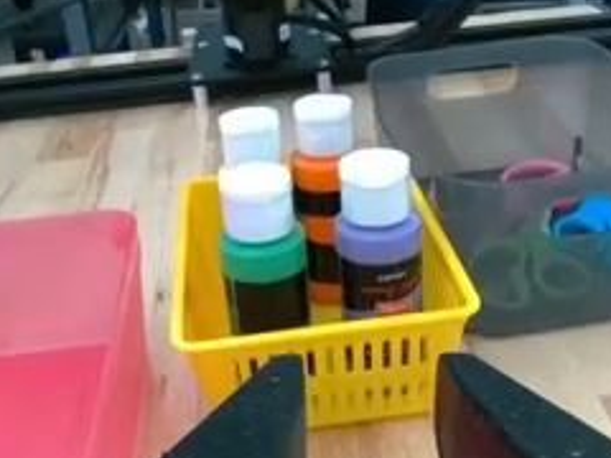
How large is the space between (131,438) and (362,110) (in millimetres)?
407

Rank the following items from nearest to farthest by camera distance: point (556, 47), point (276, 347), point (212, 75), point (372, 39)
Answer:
point (276, 347) < point (556, 47) < point (212, 75) < point (372, 39)

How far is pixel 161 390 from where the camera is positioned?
367 mm

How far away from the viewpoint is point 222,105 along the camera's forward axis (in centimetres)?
70.5

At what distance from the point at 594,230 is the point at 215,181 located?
0.600 ft

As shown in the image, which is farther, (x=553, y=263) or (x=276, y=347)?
(x=553, y=263)

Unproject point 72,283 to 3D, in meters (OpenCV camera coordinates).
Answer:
(-0.110, 0.026, 0.387)

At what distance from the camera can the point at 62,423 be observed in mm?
352

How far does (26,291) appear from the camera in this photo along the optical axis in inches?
15.26

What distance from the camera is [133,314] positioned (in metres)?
0.34

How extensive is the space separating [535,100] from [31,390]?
344 millimetres

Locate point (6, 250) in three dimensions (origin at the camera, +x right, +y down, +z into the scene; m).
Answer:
(-0.138, 0.010, 0.378)

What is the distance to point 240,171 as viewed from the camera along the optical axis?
0.31m

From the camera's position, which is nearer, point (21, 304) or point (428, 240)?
point (428, 240)

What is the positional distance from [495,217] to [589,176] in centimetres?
4.1

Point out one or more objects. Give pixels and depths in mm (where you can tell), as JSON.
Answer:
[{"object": "yellow basket", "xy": [327, 349], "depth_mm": 303}, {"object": "paint bottles", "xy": [301, 227]}]

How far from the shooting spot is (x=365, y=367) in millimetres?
312

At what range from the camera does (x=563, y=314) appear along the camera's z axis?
37.3cm
